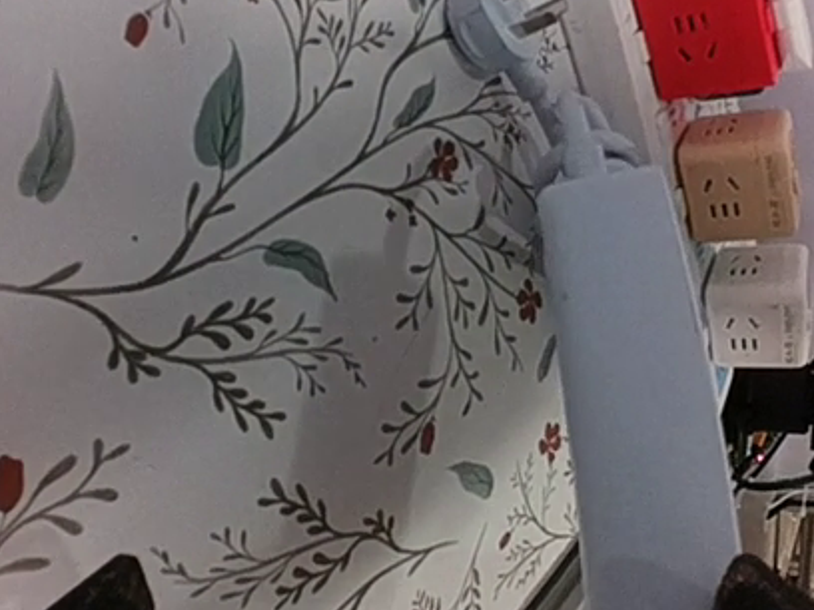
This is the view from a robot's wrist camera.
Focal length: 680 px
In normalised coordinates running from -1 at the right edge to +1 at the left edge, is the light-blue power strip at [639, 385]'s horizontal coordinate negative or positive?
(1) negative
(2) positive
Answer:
1
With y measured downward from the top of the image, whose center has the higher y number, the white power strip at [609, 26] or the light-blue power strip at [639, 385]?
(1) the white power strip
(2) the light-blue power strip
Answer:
2
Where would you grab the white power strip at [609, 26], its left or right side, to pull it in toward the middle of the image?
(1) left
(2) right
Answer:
1
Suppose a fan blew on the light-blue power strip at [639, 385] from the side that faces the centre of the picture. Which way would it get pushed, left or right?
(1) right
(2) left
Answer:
1
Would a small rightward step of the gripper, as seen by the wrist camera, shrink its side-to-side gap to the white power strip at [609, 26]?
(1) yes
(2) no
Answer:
1
